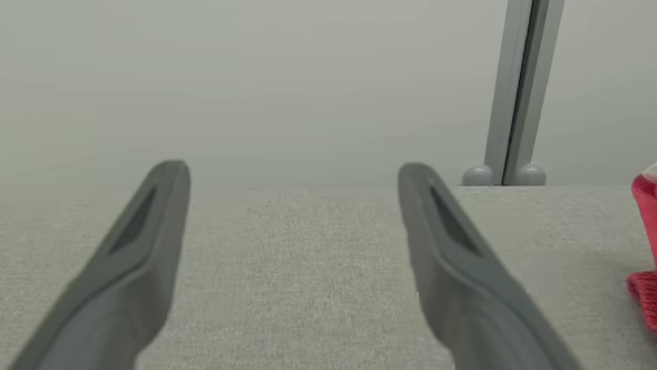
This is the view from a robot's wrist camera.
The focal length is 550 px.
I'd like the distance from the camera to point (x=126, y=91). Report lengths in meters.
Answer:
0.70 m.
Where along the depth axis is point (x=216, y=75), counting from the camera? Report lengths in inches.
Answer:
27 in.
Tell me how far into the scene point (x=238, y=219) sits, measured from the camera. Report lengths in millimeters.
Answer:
406 mm.
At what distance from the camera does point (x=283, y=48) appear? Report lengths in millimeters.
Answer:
673 mm.
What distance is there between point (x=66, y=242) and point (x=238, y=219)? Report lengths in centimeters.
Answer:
12 cm.
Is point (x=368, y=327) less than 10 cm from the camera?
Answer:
No.
